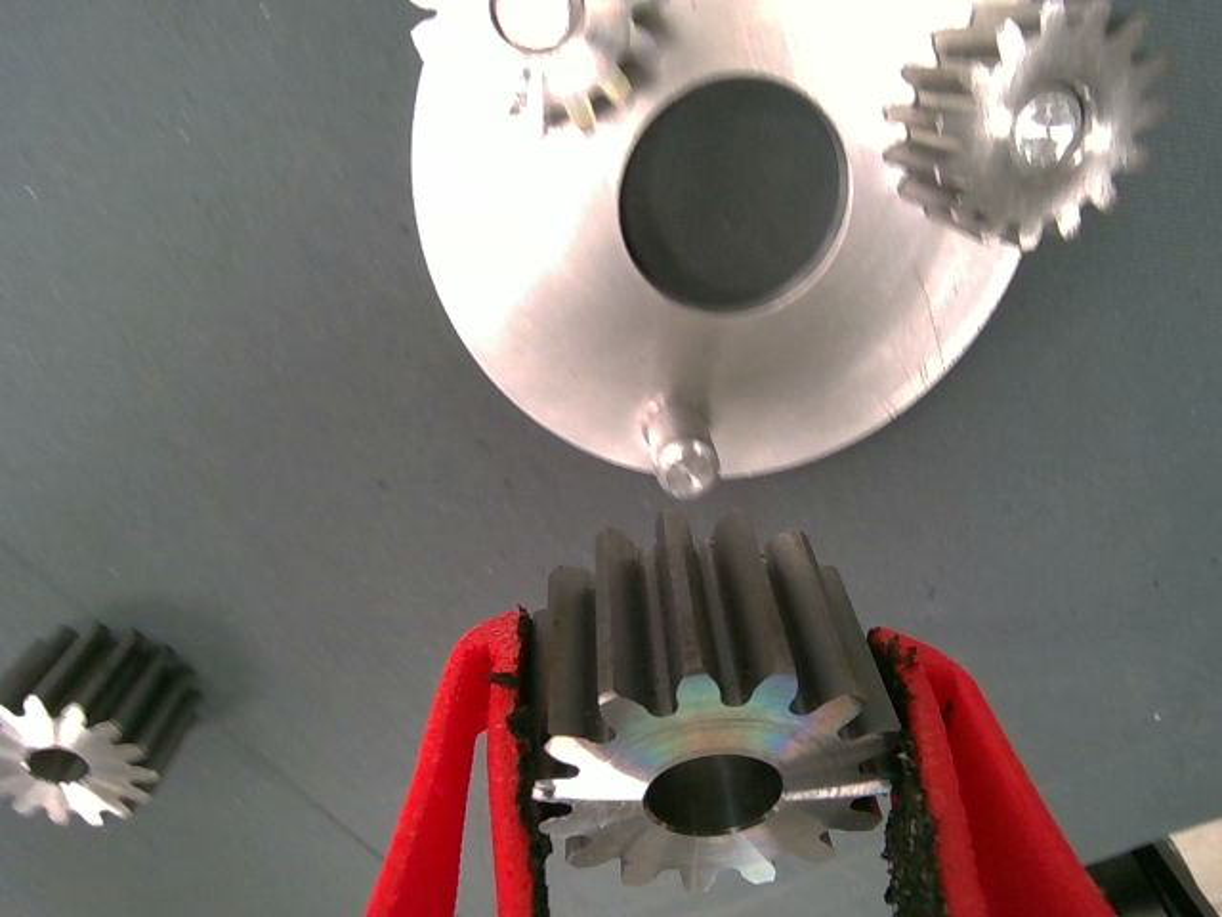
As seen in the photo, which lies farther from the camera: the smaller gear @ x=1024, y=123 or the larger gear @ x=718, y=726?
The smaller gear.
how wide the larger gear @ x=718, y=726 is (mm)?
37 millimeters.
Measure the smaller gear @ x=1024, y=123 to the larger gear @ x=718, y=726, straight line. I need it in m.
0.123 meters.
